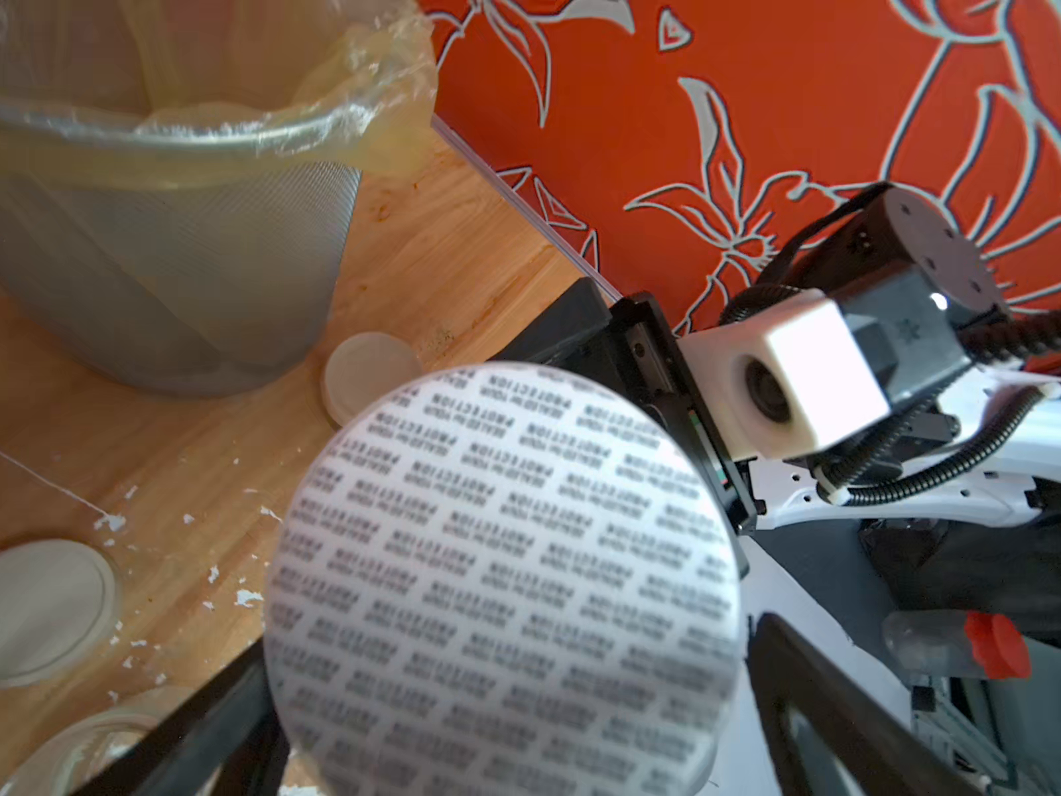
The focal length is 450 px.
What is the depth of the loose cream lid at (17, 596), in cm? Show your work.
True size ≈ 8.2 cm
Edge pixels: (0, 552), (50, 677)
Size in pixels = √((50 − 0)² + (677 − 552)²) = 135 px
Distance from the camera = focal length × true size ÷ size in pixels = 450 × 8.2 ÷ 135 = 27.3 cm
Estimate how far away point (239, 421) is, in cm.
38.9
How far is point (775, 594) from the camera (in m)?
0.580
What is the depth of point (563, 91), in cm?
60.8
